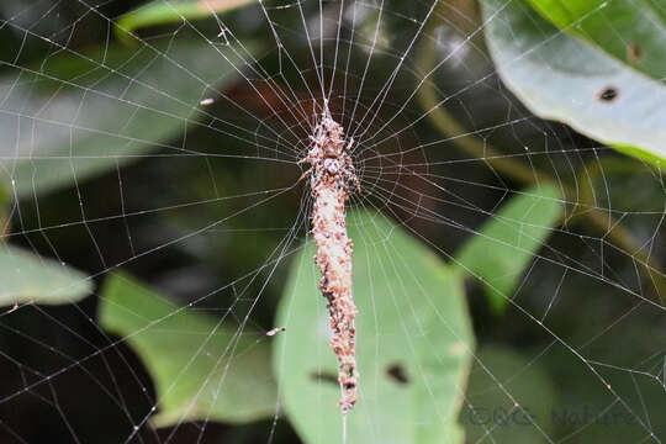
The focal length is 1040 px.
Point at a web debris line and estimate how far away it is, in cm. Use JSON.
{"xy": [334, 242], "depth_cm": 11.8}
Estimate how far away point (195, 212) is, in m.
0.142
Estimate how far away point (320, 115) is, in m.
0.140
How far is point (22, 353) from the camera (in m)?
0.137
